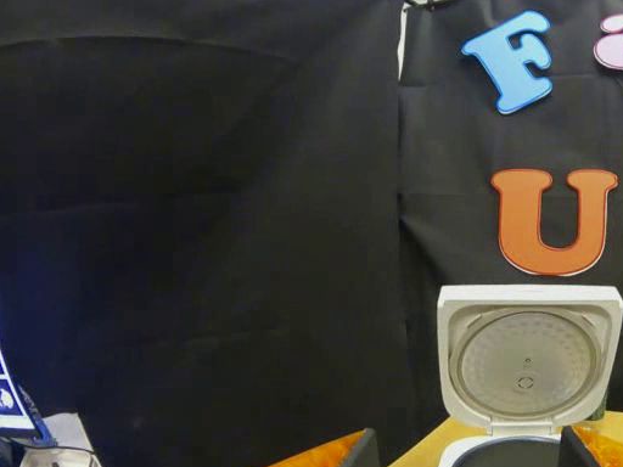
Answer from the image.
### Could you estimate how far the spot at [366, 384] is from the camera, in cm?
95.6

### Depth-wise, which is further back, the spot at [377, 305] or the spot at [357, 453]?
spot at [377, 305]

### Estimate the distance between the camera and the spot at [408, 226]. In cm, please.
102.2

### I'd like the distance from the camera to the spot at [263, 213]. In cm, please.
84.7

